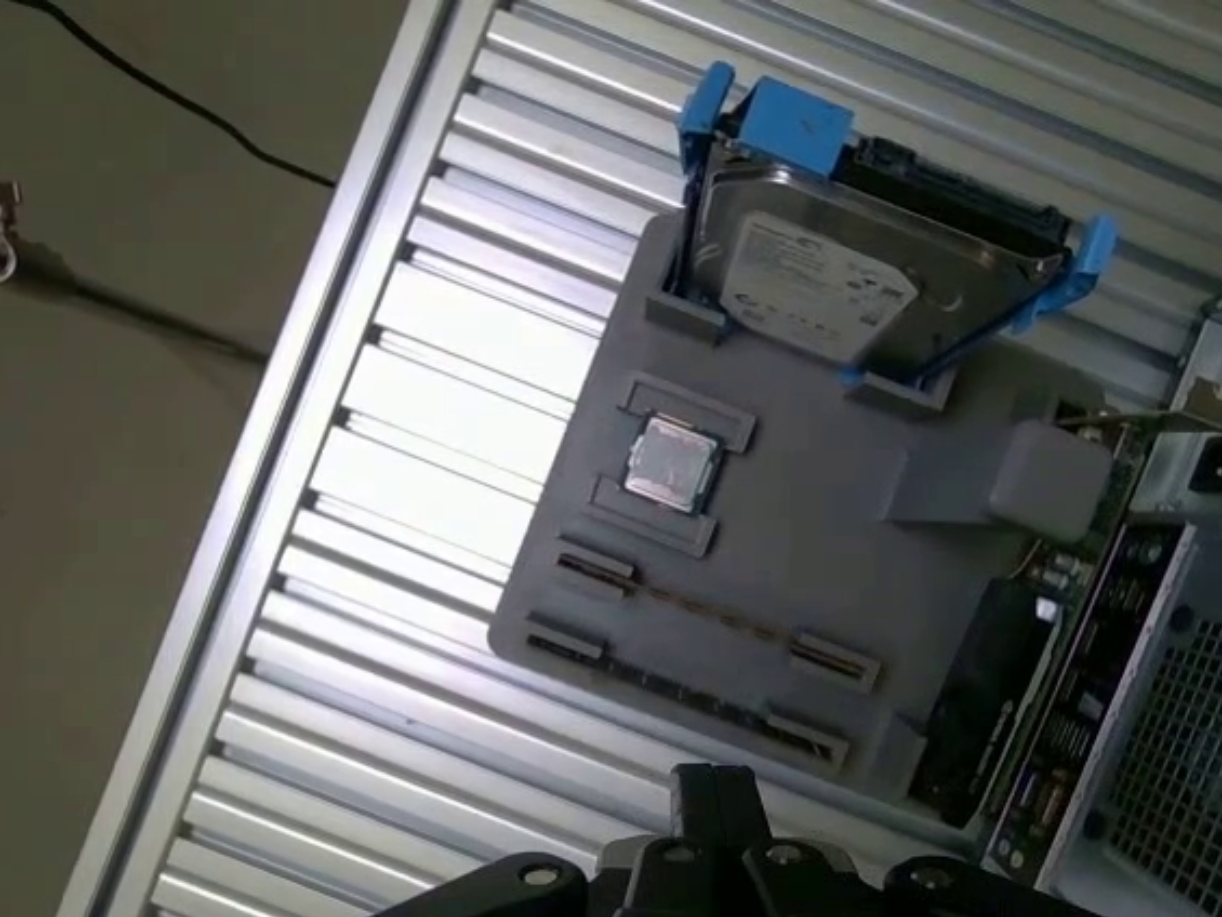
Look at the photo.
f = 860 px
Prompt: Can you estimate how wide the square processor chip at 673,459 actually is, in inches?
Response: roughly 1.4 in

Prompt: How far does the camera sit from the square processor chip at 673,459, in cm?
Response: roughly 35.9 cm

